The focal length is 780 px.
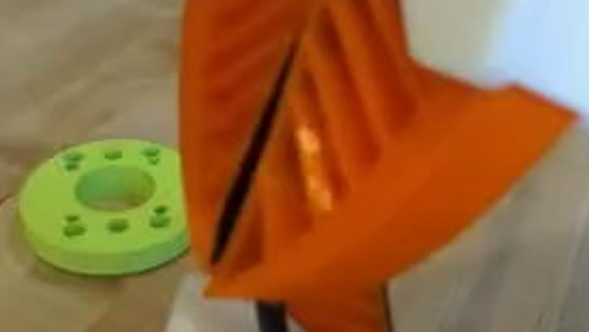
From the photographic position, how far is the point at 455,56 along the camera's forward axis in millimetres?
110

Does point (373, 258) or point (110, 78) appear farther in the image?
point (110, 78)

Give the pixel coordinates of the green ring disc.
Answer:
(108,204)

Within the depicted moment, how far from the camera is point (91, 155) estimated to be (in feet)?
1.393

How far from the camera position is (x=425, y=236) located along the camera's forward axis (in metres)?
0.131

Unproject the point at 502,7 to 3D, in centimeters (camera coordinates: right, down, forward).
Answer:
(2.9, -2.2, 10.5)

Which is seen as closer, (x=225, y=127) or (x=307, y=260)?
(x=307, y=260)

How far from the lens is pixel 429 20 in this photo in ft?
0.372

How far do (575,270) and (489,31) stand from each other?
332 mm

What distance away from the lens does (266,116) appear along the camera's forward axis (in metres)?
0.151

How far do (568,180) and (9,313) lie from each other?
1.043ft

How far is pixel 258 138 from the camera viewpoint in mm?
150

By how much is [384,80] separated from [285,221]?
3.0 cm

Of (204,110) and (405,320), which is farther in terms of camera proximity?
(405,320)

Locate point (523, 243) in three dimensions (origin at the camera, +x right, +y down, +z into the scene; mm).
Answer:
(127, 43, 421)

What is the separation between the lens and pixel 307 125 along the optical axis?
0.444ft

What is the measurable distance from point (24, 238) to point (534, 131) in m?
0.333

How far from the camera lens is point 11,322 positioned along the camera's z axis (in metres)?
0.361
